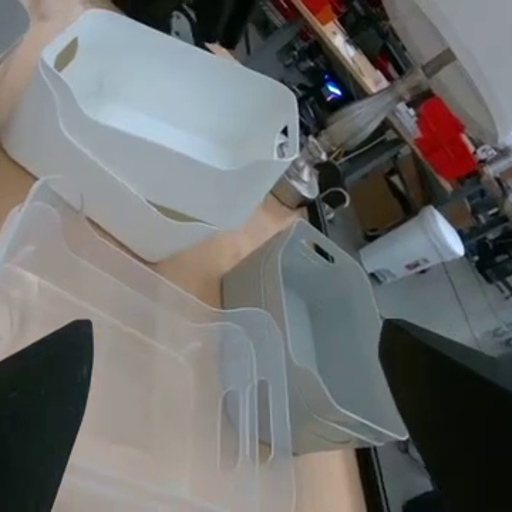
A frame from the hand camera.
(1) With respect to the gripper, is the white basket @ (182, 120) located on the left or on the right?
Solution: left
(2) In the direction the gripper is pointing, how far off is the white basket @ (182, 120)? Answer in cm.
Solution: 36.5
